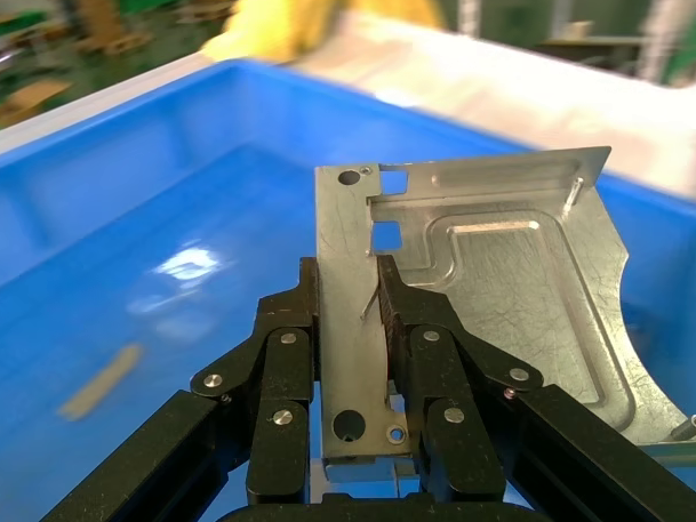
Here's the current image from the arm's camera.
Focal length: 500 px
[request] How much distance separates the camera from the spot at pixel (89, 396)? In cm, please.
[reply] 26.1 centimeters
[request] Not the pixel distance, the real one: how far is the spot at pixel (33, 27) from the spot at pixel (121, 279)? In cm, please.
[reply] 389.0 centimeters
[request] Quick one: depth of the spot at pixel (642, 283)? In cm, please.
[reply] 30.0 centimeters
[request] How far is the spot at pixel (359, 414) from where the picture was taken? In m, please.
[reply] 0.141 meters
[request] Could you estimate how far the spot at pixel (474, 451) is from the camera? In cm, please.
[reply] 8.9 centimeters
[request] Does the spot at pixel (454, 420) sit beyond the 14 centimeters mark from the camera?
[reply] No
